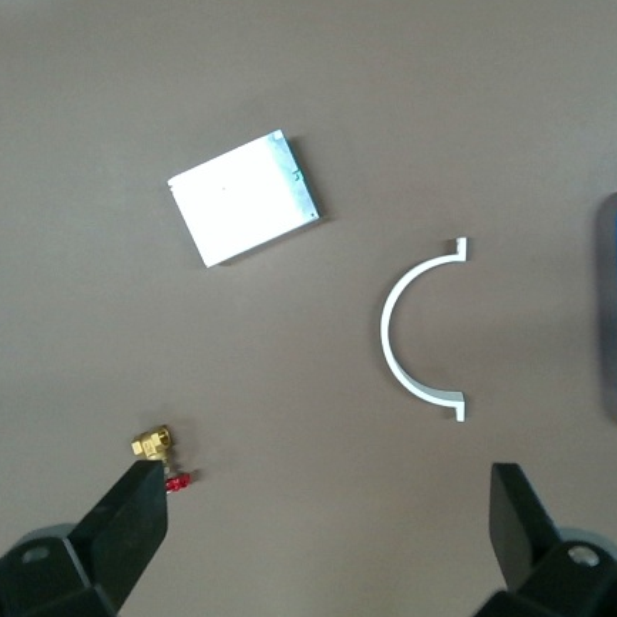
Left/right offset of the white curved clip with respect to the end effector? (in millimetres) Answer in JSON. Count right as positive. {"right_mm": 86}
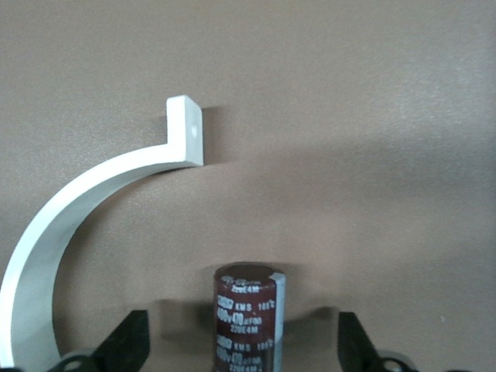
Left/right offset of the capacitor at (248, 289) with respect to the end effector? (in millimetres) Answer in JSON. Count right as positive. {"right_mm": 5}
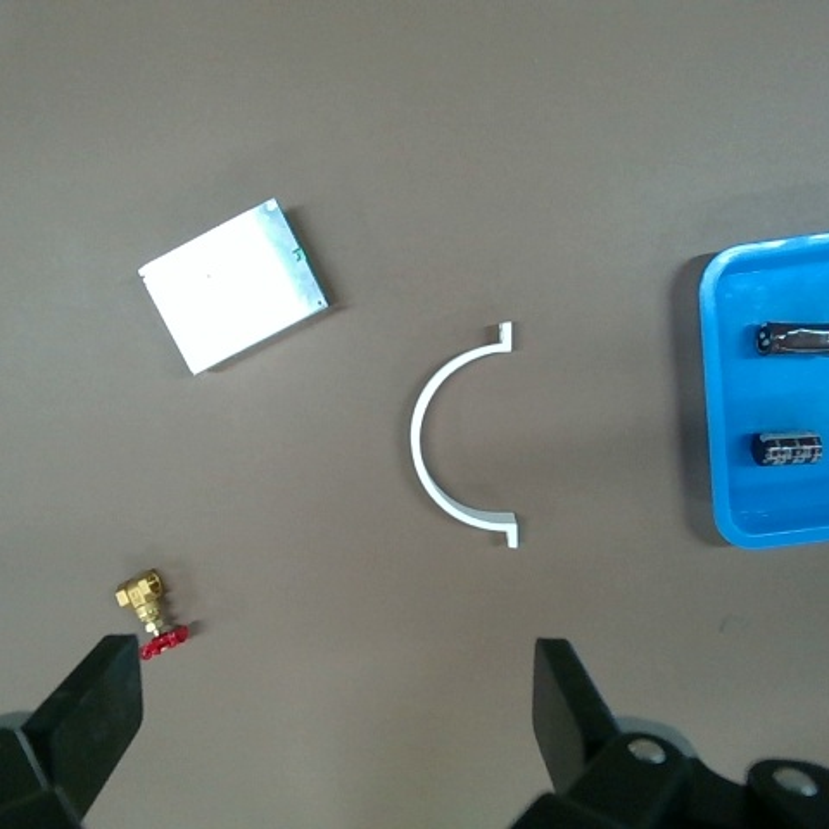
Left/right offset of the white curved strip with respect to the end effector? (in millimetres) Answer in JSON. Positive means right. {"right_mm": 119}
